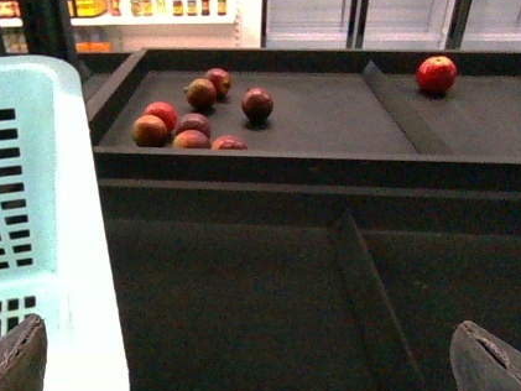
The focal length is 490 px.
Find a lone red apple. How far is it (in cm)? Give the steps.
Location: (438, 73)
Edge pixels: (436, 56), (436, 97)
Apparent size = 97 − 56 = 41 px
True size ≈ 10.2 cm
Distance = focal length × true size ÷ apparent size = 490 × 10.2 ÷ 41 = 121.9 cm
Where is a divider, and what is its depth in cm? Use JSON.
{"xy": [407, 109], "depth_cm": 110.5}
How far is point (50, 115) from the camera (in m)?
0.338
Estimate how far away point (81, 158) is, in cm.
26.1
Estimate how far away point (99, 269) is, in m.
0.210
